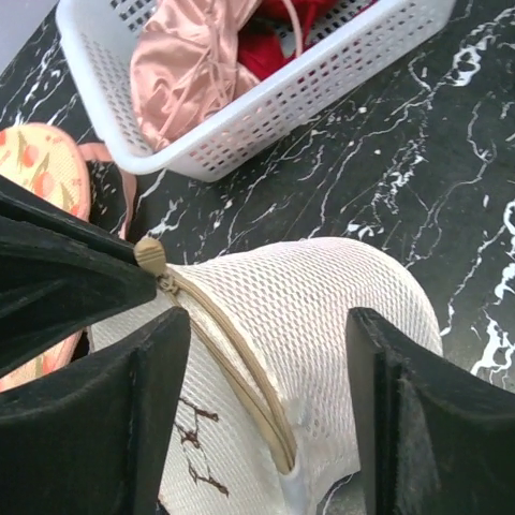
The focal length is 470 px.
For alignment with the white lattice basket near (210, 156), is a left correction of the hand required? Yes.
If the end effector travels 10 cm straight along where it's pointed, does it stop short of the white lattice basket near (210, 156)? Yes.
